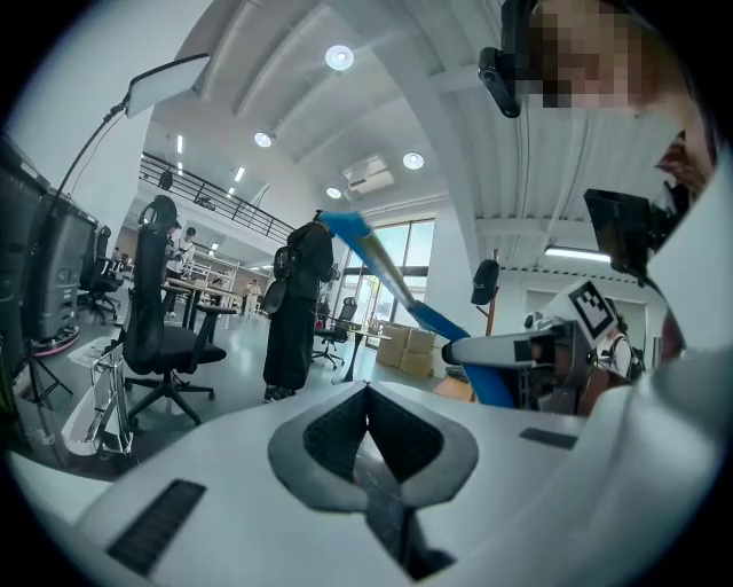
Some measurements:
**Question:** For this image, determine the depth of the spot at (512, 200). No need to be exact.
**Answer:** 158 centimeters

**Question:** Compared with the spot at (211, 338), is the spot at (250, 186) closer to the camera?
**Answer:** No

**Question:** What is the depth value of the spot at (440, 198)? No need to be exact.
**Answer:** 432 centimeters

